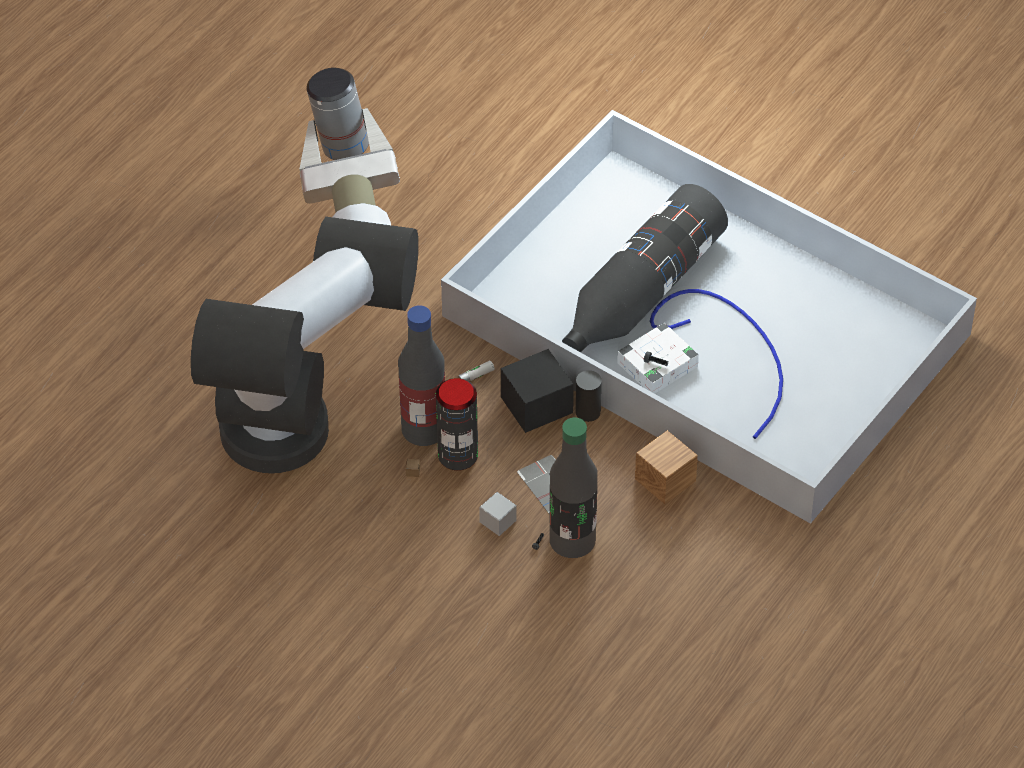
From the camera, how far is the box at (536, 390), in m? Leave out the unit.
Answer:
3.98
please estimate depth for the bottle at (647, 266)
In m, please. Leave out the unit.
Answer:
4.08
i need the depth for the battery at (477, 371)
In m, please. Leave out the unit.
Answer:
4.06
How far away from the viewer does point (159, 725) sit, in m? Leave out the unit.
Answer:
3.72
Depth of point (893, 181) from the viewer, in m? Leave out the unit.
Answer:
4.30
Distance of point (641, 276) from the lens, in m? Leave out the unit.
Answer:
4.07
